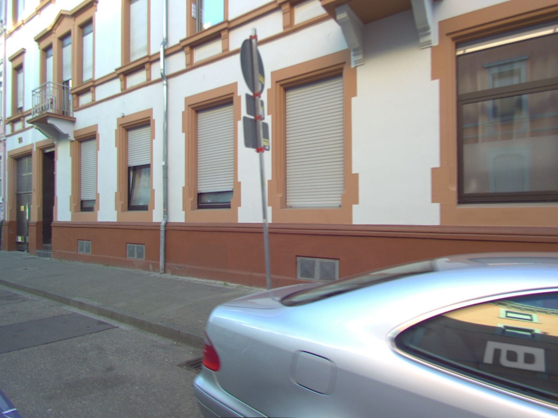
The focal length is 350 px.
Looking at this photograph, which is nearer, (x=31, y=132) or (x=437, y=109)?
(x=437, y=109)

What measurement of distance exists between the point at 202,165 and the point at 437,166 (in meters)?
4.86

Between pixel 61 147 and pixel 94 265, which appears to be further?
pixel 61 147

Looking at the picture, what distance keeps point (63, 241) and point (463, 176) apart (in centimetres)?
1121

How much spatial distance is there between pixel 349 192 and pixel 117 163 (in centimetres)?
666

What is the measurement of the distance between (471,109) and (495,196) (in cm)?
135

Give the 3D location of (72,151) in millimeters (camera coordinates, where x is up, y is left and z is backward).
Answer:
(1788, 6580, -10676)

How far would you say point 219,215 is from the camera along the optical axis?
7207 mm

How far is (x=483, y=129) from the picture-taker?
5136 mm

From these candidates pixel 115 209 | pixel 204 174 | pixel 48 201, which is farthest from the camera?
pixel 48 201

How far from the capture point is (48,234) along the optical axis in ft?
40.6

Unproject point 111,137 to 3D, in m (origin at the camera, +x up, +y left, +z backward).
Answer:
(1.94, 4.66, -9.40)

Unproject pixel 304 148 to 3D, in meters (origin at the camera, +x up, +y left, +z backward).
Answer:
(1.06, -0.46, -6.36)

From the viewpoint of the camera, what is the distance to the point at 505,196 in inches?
187

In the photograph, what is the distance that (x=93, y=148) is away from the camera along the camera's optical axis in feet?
34.1

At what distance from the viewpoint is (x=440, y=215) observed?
496cm

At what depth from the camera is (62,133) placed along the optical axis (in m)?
10.4

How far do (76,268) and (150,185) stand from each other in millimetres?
2965

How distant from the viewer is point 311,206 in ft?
20.2

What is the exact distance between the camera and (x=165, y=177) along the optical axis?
8.05 meters

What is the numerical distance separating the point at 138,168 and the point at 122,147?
27.3 inches

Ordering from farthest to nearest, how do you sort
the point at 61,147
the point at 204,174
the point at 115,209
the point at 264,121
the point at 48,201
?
the point at 48,201, the point at 61,147, the point at 115,209, the point at 204,174, the point at 264,121
